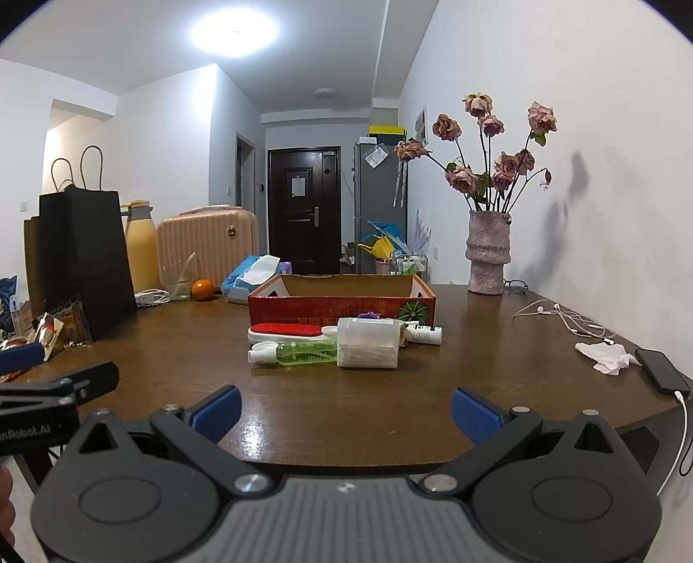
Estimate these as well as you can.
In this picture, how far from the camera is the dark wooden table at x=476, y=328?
59.4 centimetres.
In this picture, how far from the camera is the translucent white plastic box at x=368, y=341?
43.0 centimetres.
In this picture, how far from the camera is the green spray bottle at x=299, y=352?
44.9 centimetres.
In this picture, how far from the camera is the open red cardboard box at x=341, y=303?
55.4 centimetres.
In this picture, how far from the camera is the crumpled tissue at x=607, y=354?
42.2 centimetres.
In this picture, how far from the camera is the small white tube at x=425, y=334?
51.1 centimetres.
